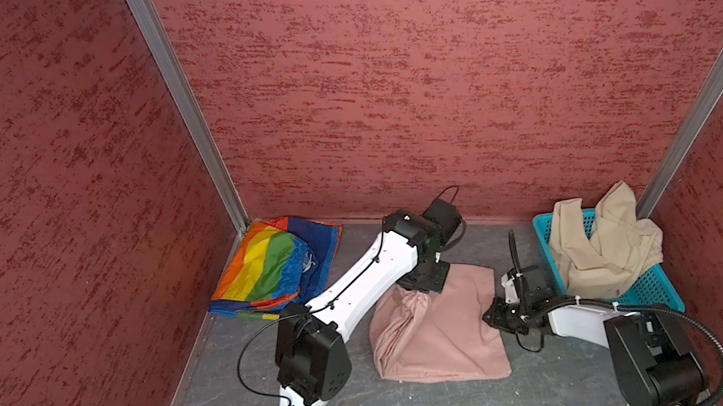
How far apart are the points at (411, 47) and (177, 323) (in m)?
0.817
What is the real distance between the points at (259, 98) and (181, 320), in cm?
55.9
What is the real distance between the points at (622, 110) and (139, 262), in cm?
113.0
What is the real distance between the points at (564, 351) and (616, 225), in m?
0.389
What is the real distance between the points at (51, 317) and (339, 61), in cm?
70.7
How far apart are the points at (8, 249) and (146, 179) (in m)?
0.327
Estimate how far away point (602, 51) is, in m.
0.895
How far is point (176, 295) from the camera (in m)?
0.948
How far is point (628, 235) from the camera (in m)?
1.073
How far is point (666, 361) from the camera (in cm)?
53.7
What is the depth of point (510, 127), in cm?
103.2
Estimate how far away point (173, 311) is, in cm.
93.6
